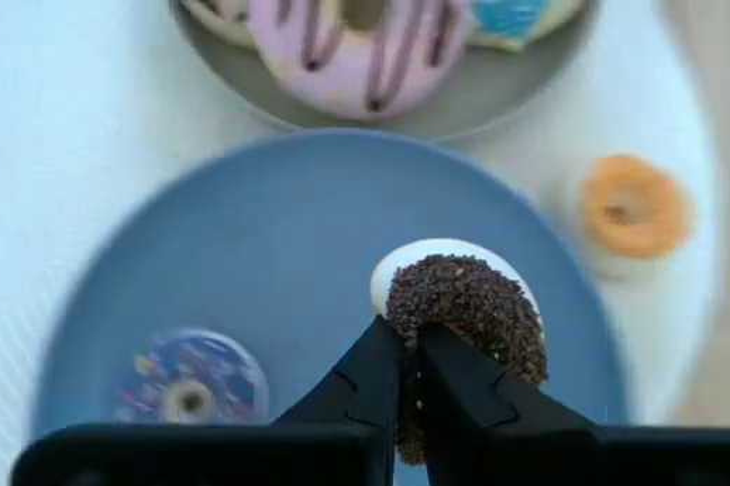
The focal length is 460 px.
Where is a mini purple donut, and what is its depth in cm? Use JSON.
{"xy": [364, 75], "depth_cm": 17.4}
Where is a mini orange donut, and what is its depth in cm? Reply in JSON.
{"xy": [633, 203], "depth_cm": 18.1}
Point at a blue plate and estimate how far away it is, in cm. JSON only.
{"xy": [241, 259], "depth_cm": 18.1}
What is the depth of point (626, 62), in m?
0.215
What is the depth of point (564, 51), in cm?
19.7
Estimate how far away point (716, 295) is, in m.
0.196
